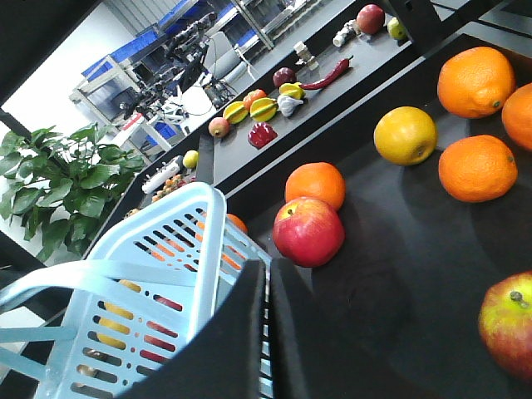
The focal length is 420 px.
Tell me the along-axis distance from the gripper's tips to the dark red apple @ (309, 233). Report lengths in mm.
around 363 mm

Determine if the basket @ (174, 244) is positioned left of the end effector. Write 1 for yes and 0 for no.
1

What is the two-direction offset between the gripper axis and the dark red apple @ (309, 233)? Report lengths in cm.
right: 5.8 cm, then down: 16.8 cm

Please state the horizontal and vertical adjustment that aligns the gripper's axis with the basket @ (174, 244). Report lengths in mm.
left: 101 mm, then down: 158 mm

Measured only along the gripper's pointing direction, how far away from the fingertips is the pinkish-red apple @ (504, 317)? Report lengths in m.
around 0.119 m

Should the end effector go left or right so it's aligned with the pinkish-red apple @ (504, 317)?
right

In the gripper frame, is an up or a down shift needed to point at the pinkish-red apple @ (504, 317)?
down

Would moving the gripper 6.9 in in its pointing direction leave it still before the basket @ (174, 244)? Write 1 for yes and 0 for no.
1

